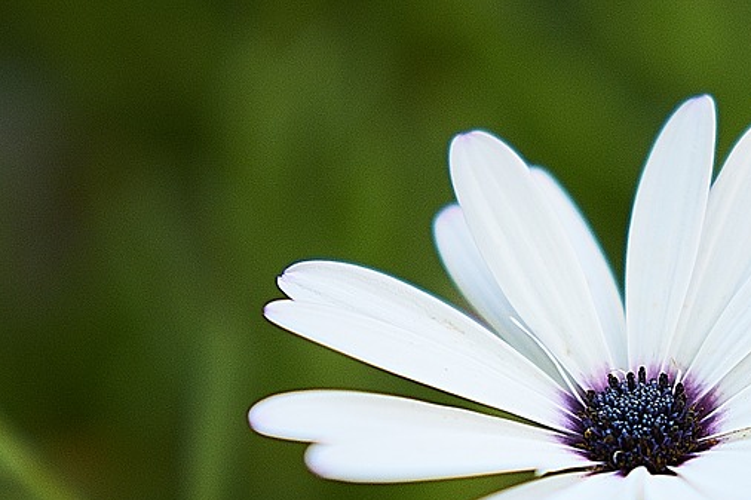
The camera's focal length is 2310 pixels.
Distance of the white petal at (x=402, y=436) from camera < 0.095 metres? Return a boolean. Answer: false
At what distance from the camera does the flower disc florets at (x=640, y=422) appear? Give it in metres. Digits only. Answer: 0.19
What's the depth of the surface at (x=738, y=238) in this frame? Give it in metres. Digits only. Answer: 0.19
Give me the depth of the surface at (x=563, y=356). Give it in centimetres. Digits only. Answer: 20
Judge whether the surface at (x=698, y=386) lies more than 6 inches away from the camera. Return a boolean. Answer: true
